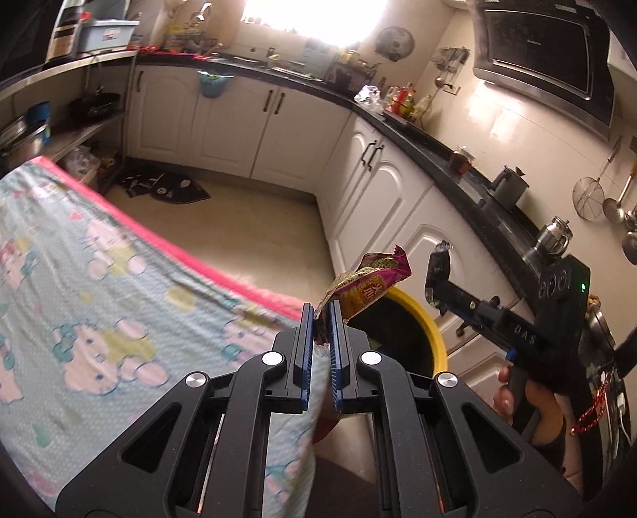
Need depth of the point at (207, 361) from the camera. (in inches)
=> 8.6 inches
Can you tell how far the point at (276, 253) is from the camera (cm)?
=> 120.3 centimetres
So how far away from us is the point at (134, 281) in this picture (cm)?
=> 23.3 centimetres
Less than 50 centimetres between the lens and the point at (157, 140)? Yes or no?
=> No
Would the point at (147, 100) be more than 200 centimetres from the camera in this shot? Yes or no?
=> No
